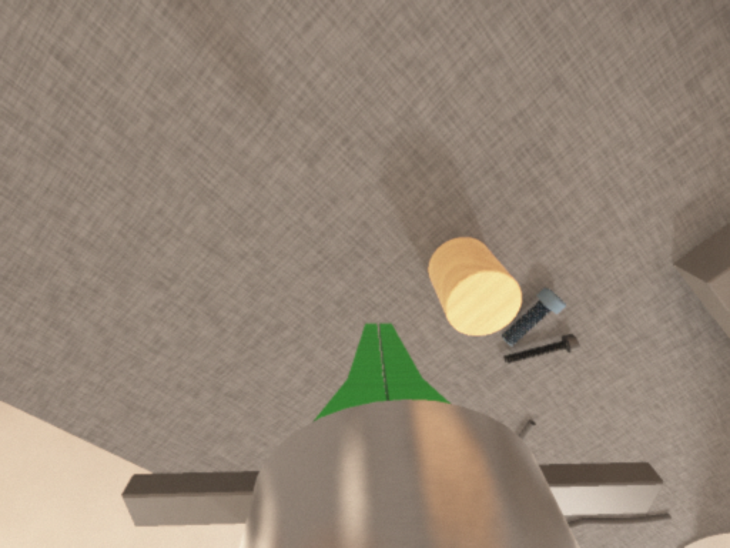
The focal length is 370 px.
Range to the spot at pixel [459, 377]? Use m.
0.253 m

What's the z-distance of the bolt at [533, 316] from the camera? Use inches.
8.6 in

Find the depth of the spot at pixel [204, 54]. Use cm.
16.2 cm

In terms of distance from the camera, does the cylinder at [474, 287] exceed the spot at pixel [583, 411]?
No

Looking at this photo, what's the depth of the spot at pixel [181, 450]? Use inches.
10.7 in

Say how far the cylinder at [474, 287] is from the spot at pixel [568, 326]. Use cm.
10.6 cm

